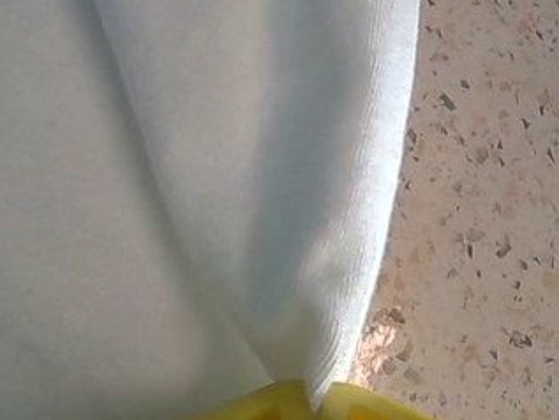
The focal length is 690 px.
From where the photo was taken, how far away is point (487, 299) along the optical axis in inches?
5.00

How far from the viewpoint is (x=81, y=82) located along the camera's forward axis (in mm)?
104

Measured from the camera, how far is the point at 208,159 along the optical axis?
11.1cm

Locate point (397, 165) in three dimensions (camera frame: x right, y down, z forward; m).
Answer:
(0.021, -0.008, 0.120)

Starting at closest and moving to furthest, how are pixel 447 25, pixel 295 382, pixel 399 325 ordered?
pixel 295 382, pixel 399 325, pixel 447 25

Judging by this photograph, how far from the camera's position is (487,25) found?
0.151 meters

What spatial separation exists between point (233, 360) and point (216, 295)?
0.010 metres

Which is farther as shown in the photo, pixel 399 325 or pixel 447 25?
pixel 447 25

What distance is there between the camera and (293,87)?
118mm

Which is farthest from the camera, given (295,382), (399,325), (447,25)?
(447,25)

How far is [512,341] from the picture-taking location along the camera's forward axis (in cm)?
12.7

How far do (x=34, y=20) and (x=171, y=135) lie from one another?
27mm

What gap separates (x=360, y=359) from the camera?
11.3cm

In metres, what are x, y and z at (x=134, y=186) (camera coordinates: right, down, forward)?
(-0.022, -0.004, 0.104)

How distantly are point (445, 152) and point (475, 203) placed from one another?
0.012 meters

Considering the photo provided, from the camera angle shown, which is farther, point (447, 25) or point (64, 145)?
point (447, 25)

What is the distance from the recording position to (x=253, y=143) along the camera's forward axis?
11.4 centimetres

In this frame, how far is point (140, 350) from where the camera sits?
0.098 m

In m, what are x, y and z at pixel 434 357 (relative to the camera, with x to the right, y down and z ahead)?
(0.027, 0.025, 0.118)

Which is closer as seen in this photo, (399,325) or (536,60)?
(399,325)

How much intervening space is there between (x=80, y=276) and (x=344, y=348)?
1.50 inches

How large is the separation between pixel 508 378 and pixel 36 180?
0.087 m

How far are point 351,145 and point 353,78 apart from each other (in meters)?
0.013
